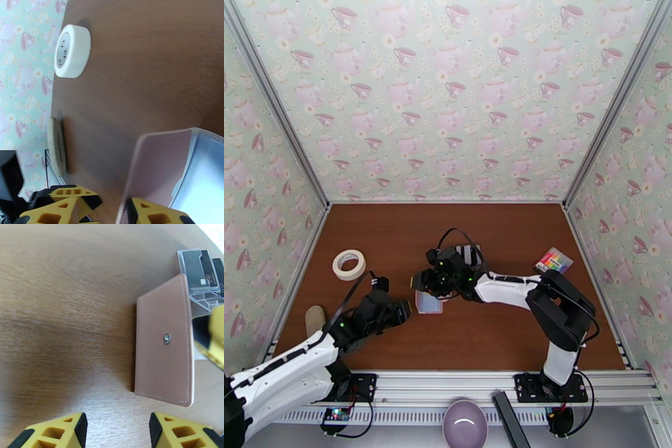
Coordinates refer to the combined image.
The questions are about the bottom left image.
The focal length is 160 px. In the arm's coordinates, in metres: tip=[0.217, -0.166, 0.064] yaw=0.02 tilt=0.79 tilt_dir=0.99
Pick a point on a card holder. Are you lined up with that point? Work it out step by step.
Card holder: at (162, 342)
Where the gripper would land if lowered straight down: (93, 398)
Gap right in the image ≈ 0.041 m
Gap up in the image ≈ 0.051 m
Image right, in the arm's axes = (cos(yaw), sin(yaw)) = (cos(0.02), sin(0.02)) = (1.000, 0.020)
Image up, in the arm's axes = (-sin(yaw), cos(yaw)) = (-0.020, 1.000)
Move = gap right * image right + gap up * image up = 0.041 * (1.000, 0.020) + 0.051 * (-0.020, 1.000) = (0.040, 0.052) m
Goal = tip + move = (0.217, -0.166) + (0.040, 0.052) = (0.257, -0.114) m
Distance to move = sqrt(0.040^2 + 0.052^2) = 0.066 m
Lined up (within 0.02 m)? 0.066 >= 0.02, so no
